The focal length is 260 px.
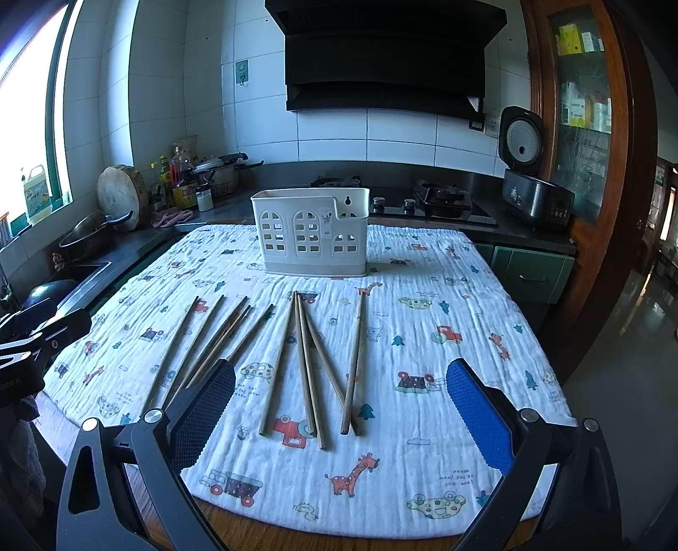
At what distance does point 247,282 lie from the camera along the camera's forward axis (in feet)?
1.455

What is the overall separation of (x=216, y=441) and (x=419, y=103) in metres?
1.282

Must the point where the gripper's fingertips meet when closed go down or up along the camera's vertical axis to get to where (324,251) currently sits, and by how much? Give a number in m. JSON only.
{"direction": "up", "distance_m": 0.099}

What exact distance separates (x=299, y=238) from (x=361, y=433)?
0.316 m

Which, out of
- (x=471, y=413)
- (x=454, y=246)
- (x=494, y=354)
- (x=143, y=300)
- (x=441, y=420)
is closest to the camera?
(x=471, y=413)

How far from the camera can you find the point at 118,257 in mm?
636

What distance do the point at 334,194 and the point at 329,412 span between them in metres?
0.350

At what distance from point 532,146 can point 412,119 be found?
1.929 feet

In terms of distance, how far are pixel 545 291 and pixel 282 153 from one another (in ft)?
4.352

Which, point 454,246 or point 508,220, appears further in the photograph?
point 508,220

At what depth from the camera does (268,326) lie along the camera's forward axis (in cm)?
34.9

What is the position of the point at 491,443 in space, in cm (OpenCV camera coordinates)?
(5.1, 5.1, 6.4)

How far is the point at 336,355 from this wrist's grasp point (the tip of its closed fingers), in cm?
18.1

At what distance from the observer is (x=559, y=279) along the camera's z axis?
28.78 inches

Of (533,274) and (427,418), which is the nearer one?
(427,418)

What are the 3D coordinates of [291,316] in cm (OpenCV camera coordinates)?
(-6.7, 4.0, 36.5)

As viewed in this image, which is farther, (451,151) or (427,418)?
(451,151)

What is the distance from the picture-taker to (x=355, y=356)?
0.297 metres

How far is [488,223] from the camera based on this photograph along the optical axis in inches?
31.13

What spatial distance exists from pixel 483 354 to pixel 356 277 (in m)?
0.248

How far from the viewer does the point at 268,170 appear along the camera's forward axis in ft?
3.895

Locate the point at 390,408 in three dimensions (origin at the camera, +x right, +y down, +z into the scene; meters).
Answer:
(0.053, 0.121, 0.241)

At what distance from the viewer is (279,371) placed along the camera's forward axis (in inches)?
11.17

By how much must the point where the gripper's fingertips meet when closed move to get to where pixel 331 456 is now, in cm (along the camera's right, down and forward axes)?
(-0.8, 11.4, 7.1)

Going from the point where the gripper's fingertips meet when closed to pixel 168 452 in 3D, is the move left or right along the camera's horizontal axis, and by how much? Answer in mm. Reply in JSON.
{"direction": "left", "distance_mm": 51}

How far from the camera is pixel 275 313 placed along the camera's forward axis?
37.2 cm

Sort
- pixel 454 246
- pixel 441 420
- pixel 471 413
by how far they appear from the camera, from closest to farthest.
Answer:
pixel 471 413, pixel 441 420, pixel 454 246
